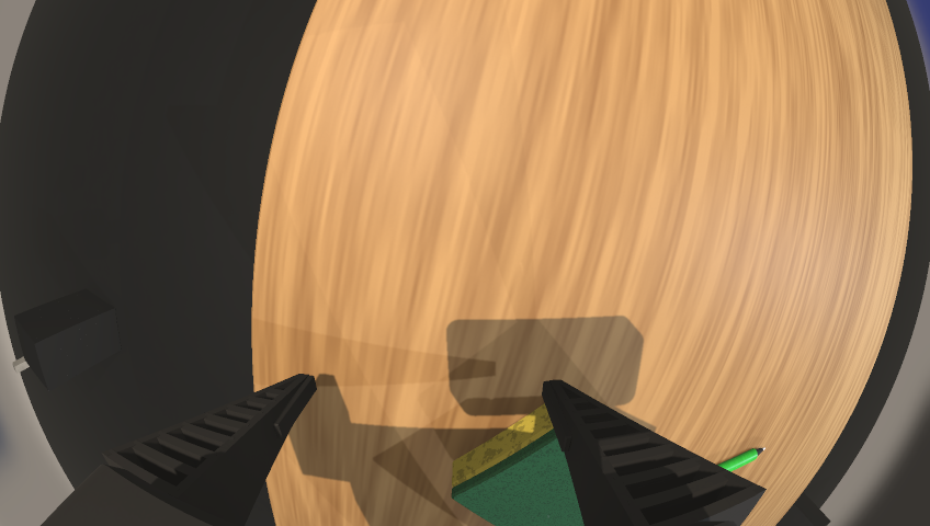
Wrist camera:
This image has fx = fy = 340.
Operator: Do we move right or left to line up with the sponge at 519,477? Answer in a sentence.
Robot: Relative to the gripper, the sponge at 519,477 is on the right.
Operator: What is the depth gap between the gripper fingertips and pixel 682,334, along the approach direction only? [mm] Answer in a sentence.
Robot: Moving straight along its axis, the tool tip reaches the level of pixel 682,334 after 15 mm.
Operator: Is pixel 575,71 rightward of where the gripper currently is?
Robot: Yes.
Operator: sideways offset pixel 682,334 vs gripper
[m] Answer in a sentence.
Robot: The off-center distance of pixel 682,334 from the gripper centerline is 0.114 m to the right.
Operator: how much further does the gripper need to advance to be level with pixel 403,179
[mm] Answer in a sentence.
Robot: Along the tool axis, pixel 403,179 sits beyond the tool tip by 16 mm.
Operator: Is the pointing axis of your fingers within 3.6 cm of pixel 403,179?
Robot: No.
